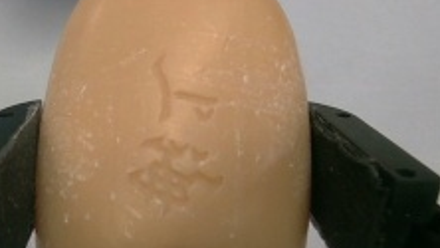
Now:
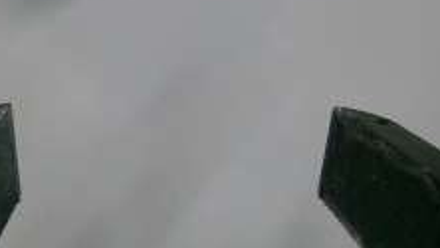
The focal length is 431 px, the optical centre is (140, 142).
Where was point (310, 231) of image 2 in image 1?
hidden
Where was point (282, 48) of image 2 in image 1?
hidden
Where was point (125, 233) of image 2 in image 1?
hidden
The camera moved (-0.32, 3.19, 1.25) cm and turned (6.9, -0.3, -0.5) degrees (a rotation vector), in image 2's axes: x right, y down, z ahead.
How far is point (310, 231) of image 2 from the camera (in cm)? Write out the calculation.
In image 1: hidden, so can't triangulate
Depth by eye ≈ 16.7 cm
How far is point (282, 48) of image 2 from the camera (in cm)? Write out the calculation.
In image 1: hidden, so can't triangulate
Depth by eye ≈ 19.4 cm
